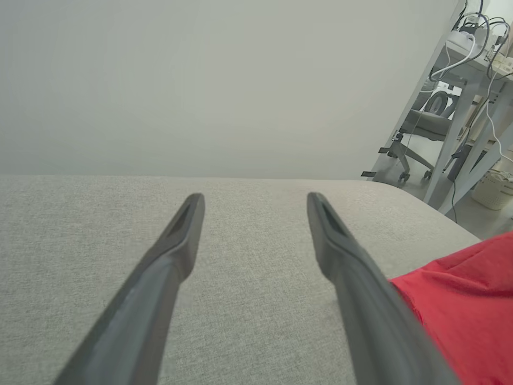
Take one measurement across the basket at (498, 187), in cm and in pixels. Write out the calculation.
Physical size ≈ 23.6 cm
Edge pixels: (487, 207), (505, 177)
Apparent size = √((505 - 487)² + (207 - 177)²) = 35 px
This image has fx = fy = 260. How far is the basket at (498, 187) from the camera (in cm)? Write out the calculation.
Depth = focal length × physical size / apparent size = 260 × 23.6 / 35 = 175.3 cm
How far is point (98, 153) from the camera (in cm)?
58.1
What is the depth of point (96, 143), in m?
0.569
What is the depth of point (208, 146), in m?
0.658
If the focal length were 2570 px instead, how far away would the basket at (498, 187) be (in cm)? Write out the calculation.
Depth = focal length × physical size / apparent size = 2570 × 23.6 / 35 = 1732.9 cm
